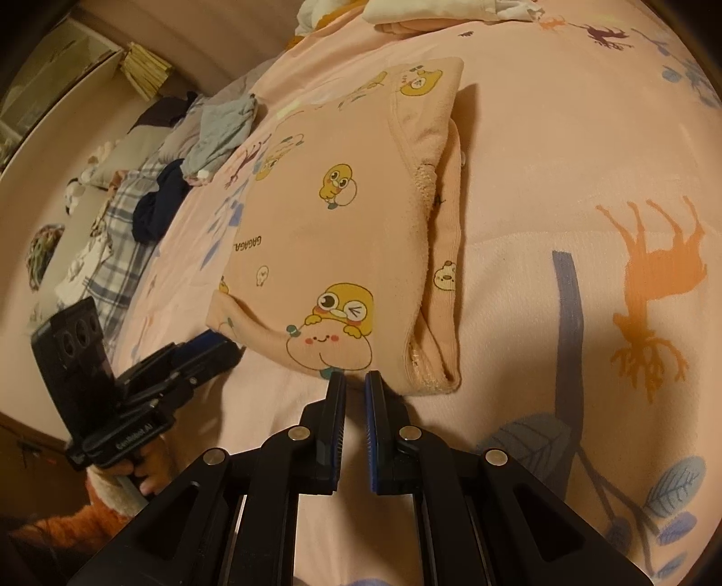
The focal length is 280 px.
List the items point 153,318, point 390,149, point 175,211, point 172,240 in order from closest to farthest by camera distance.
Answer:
1. point 390,149
2. point 153,318
3. point 172,240
4. point 175,211

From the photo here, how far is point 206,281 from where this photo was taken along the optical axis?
0.25m

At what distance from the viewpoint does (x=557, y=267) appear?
76 mm

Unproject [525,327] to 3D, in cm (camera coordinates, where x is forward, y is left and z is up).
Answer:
(7.8, -5.3, -0.6)

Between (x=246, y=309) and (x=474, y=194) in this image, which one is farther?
(x=246, y=309)

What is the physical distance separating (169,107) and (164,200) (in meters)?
0.86

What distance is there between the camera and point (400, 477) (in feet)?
0.21

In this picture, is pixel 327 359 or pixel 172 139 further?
pixel 172 139

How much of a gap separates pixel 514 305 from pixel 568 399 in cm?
3.6

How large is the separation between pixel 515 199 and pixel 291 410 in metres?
0.14

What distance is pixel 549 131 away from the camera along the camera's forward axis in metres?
0.09

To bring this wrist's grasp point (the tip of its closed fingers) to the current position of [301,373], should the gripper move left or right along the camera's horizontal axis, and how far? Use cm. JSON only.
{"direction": "left", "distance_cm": 3.0}

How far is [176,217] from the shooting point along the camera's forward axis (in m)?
0.59

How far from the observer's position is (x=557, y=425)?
0.199 feet

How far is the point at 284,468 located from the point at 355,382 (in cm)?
5.5

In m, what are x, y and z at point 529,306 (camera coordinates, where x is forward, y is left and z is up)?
(0.079, -0.055, 0.001)

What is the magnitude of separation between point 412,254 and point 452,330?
0.03 metres

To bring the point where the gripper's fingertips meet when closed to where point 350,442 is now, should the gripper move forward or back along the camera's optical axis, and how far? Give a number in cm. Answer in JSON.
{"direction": "back", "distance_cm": 2.7}

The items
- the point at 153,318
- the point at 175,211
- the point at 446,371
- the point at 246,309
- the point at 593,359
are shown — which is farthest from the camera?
the point at 175,211

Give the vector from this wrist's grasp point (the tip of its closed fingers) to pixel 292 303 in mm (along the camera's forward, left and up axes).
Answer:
(7, 35, 40)

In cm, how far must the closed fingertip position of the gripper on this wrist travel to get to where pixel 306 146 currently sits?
15.1

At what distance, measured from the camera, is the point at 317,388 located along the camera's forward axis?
122mm

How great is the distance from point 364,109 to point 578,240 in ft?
0.46

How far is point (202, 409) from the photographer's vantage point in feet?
0.56

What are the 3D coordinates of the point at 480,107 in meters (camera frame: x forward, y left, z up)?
(0.128, -0.076, 0.127)

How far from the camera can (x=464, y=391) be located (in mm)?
83

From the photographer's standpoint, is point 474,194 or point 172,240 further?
point 172,240
